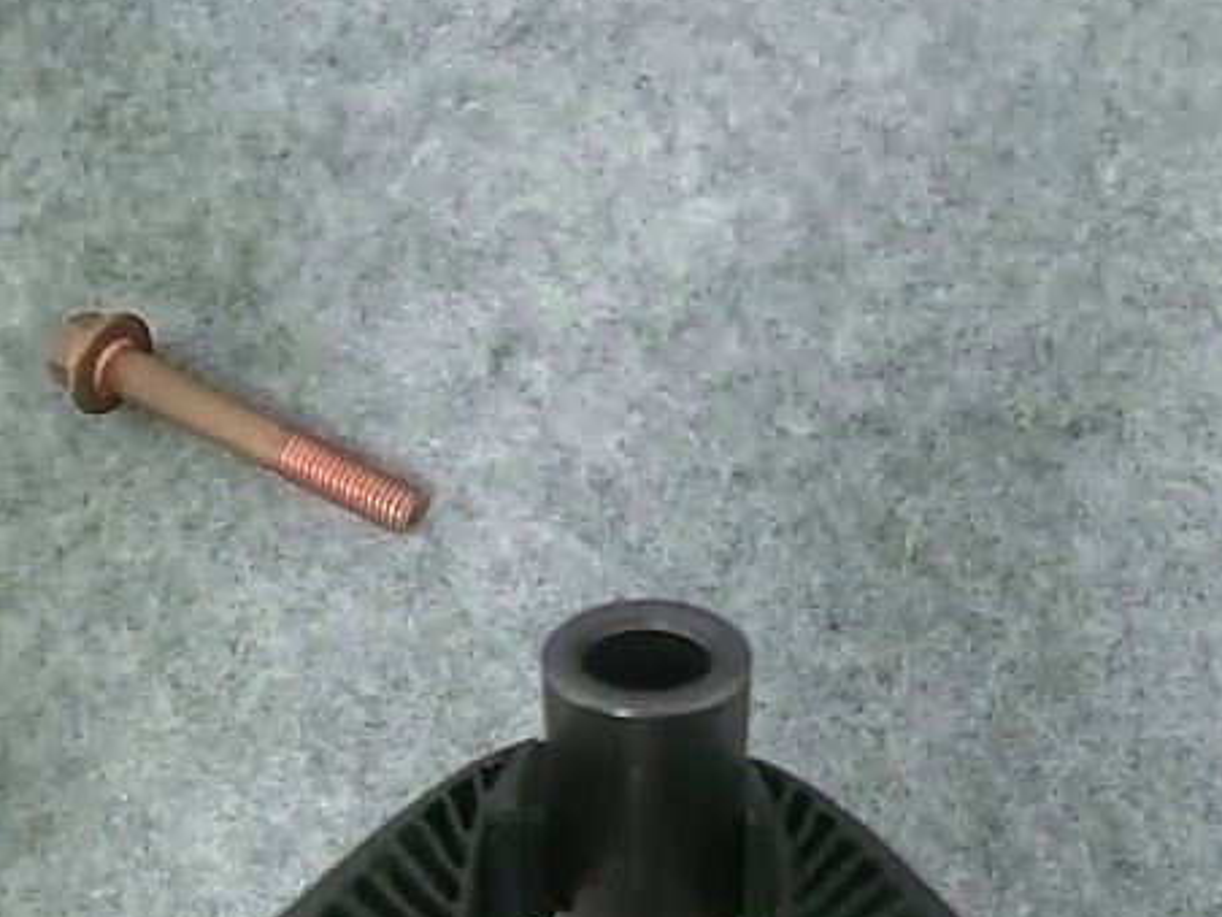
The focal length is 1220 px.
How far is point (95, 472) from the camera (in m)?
0.240
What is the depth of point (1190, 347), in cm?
22.8
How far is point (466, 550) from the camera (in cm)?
23.2
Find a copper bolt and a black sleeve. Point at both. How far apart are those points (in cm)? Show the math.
Copper bolt: at (231, 428), depth ≈ 22.9 cm
Black sleeve: at (644, 753), depth ≈ 11.1 cm
Offset across the image ≈ 9.5 cm
Depth offset = 22.9 - 11.1 = 11.8 cm
Total distance = √(offset across the image² + depth offset²) = √(9.5² + 11.8²) = 15.1 cm
